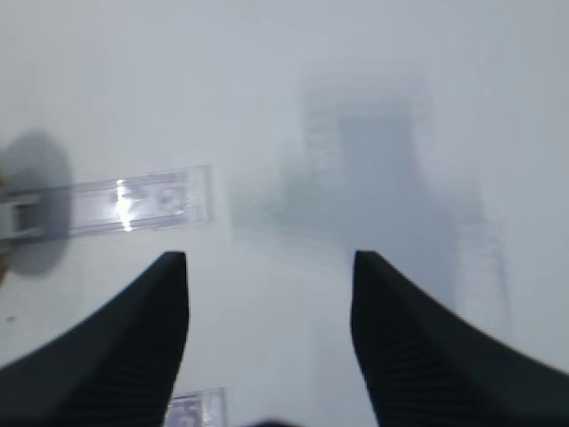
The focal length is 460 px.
Prompt: Approach-axis distance from fingertips to the rack @ 135,201, please. I need it in mm.
Response: 172 mm

Prompt: Must the jaws be moved left so they line up with the rack @ 135,201? (yes/no)
Response: yes

